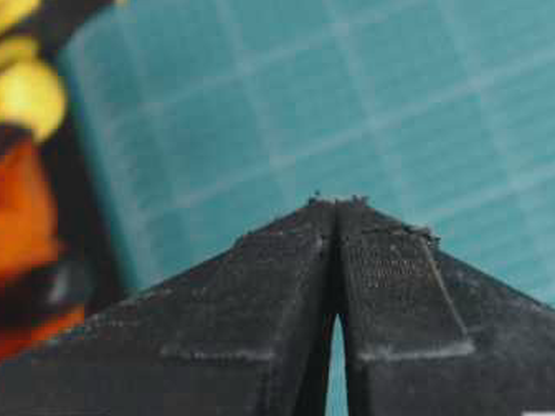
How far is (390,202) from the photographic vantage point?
46.4 centimetres

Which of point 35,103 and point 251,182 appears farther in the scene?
point 251,182

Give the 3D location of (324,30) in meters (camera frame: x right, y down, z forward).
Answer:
(0.022, -0.082, 0.484)

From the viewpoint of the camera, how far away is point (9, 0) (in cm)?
32.4

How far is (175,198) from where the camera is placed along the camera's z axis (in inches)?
19.72

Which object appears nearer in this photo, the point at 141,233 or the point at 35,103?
the point at 35,103

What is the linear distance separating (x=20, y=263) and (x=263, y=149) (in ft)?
0.537

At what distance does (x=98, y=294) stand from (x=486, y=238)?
0.617 feet

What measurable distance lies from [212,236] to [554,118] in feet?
0.541

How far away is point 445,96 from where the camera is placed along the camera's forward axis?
462 mm

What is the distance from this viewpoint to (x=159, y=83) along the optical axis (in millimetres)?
510

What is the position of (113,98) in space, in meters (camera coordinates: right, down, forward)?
(-0.080, -0.054, 0.518)

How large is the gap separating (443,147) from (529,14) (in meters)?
0.070

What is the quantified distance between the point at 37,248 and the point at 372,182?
16.6 centimetres

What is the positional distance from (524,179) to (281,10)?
140 mm

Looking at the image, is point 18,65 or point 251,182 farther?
point 251,182

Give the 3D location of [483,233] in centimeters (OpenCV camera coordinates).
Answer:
(8.9, 1.1, 44.9)

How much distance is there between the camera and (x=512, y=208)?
44.6 centimetres

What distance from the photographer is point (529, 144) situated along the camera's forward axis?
44.7 centimetres

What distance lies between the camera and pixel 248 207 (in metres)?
0.488

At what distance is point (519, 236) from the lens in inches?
17.49
